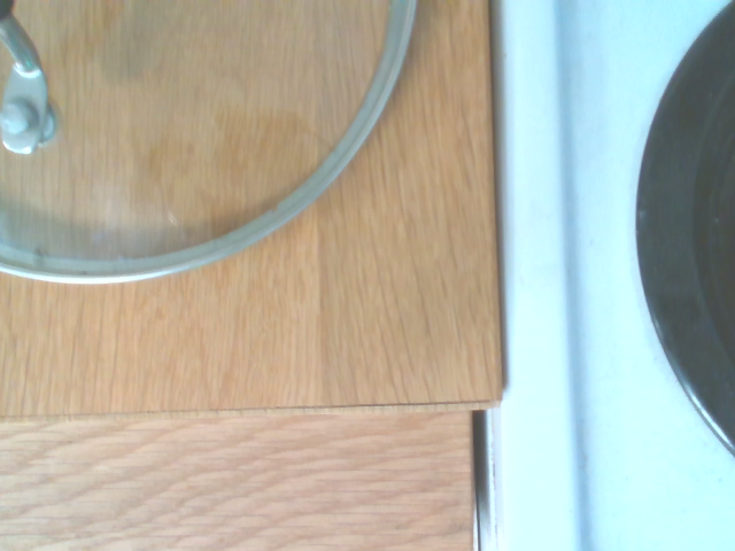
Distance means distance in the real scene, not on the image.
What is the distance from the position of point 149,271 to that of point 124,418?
0.048 metres

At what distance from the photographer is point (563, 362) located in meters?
0.215

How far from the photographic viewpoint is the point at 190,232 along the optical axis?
223mm

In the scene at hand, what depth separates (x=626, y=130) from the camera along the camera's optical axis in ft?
0.718

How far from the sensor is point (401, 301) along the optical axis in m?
0.217

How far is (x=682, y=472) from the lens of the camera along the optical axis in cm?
21.3

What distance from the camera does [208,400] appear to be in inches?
8.62

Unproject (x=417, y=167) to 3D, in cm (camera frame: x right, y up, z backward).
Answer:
(1.5, 3.2, -21.9)

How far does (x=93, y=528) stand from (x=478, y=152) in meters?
0.175

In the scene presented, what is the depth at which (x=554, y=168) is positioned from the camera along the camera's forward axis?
218 mm

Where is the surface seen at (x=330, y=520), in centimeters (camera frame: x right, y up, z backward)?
(-1.3, -8.2, -22.7)

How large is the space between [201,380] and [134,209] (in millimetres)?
59

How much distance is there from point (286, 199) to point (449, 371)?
75 millimetres

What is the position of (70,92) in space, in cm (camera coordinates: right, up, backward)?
(-9.7, 5.8, -22.9)

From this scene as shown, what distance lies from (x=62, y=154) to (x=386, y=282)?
113mm

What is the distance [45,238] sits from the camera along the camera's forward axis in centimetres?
22.6

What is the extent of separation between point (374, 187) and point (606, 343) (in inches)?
3.40

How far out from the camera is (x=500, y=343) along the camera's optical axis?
0.216 meters
